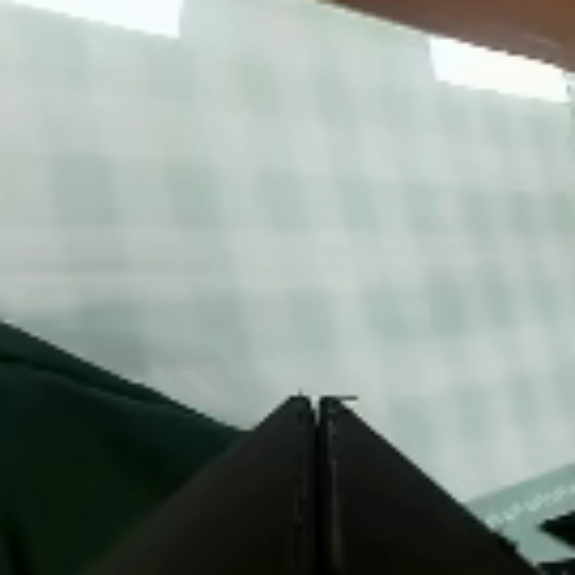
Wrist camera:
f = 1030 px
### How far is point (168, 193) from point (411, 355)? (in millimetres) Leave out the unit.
219

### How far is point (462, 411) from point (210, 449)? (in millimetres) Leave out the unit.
271

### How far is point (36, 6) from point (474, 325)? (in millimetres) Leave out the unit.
396

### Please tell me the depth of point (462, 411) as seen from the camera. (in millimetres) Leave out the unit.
724

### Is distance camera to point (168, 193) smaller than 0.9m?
yes

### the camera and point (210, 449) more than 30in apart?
no

